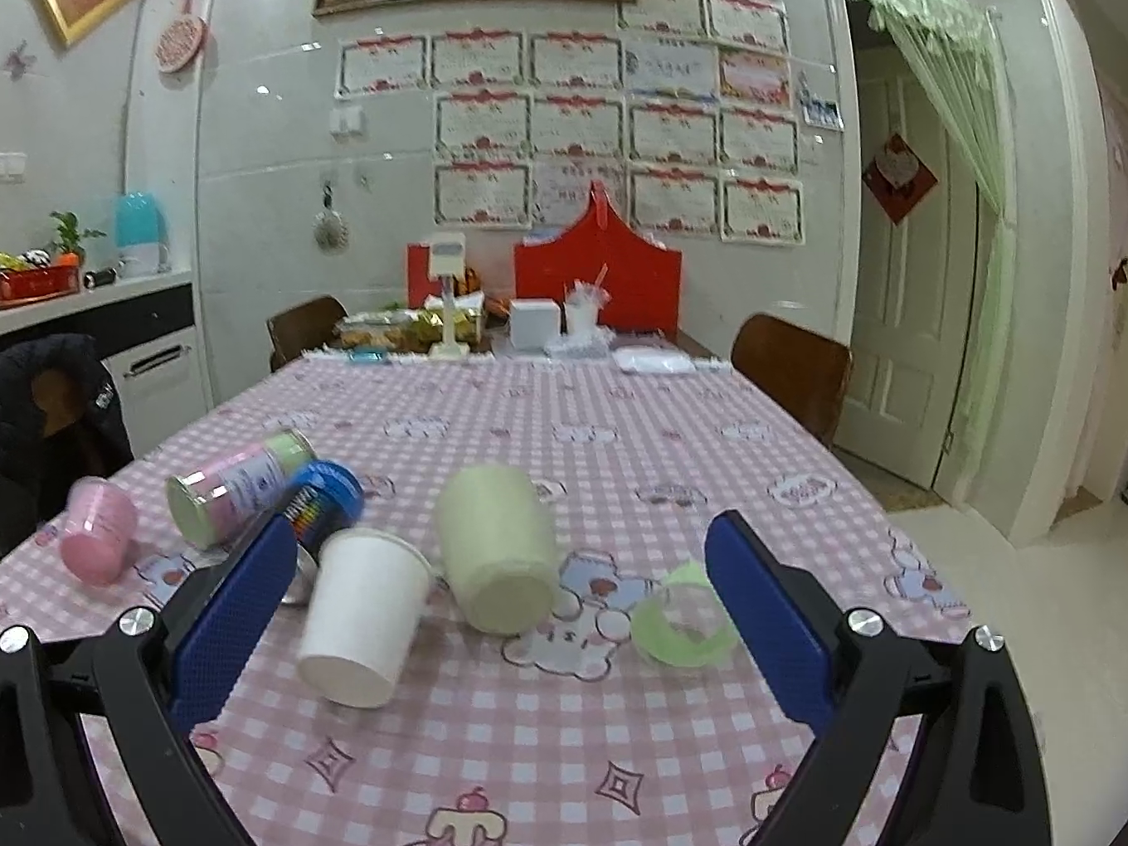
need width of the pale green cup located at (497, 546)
~7.4 cm.
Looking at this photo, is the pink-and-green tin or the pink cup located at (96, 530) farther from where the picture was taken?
The pink-and-green tin.
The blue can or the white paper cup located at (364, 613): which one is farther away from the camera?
The blue can.
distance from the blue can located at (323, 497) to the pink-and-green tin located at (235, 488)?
~8.6 cm.
